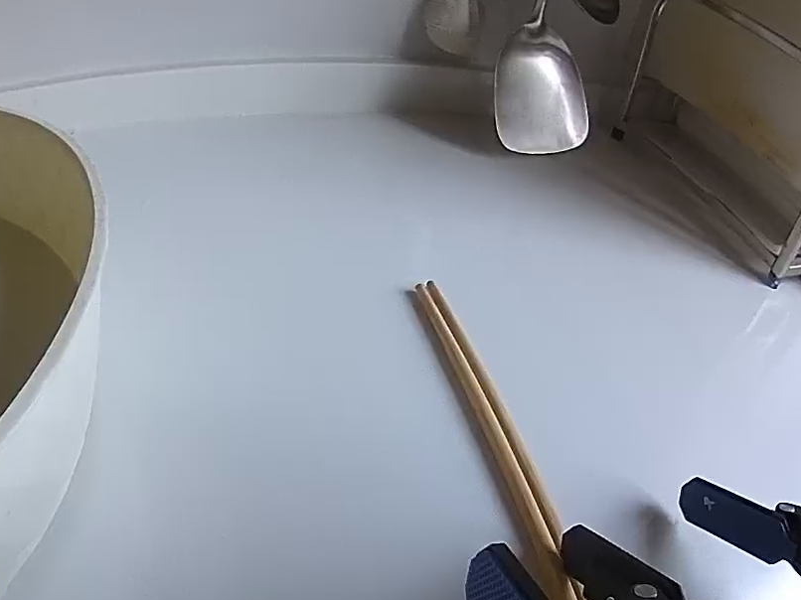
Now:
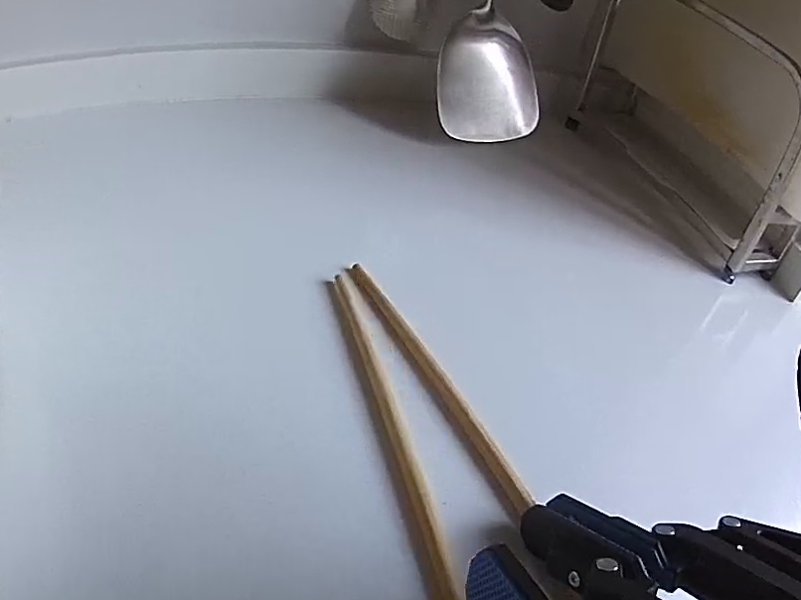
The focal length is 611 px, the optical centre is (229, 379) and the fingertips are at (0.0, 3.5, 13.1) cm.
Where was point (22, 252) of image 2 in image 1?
[113, 264]
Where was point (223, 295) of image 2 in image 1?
[307, 307]
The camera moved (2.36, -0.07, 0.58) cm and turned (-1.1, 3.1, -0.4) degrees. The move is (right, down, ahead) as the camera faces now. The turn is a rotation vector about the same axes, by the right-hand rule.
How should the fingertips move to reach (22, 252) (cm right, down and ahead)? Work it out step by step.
Match in image 1: (113, 264)
Lens distortion: too large to triangulate
Depth ≈ 28.4 cm
Right of the camera ≈ -10.2 cm
Down from the camera ≈ -6.2 cm
From the fingertips = (right, down, depth) - fingertips = (-10.2, -6.2, 28.4) - (0.0, 3.5, 13.1) = (-10.2, -9.7, 15.3) cm
Between the fingers? no
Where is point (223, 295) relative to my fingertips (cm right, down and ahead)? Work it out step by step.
Match in image 1: (307, 307)
Lens distortion: small
Without the rotation = (307, 307) rotated by (1.1, -3.1, 0.4) degrees = (274, 296)
Shift in x = 274 - 223 = 51 px
Pixels from centre = 274 - 229 = 45 px
Depth = (focal length · move right - pixels from centre · move ahead) / shift = (611 · 2.36 - 45 · 0.58) / 51 = (1441.96 - 26.1) / 51 = 1415.86 / 51 = 27.8 cm
Right of the camera = (x - centre x) · depth / focal length = (223 - 229) · 27.8 / 611 = -0.3 cm
Down from the camera = (y - centre y) · depth / focal length = (295 - 379) · 27.8 / 611 = -3.8 cm
From the fingertips = (right, down, depth) - fingertips = (-0.3, -3.8, 27.8) - (0.0, 3.5, 13.1) = (-0.3, -7.3, 14.7) cm
Between the fingers? no
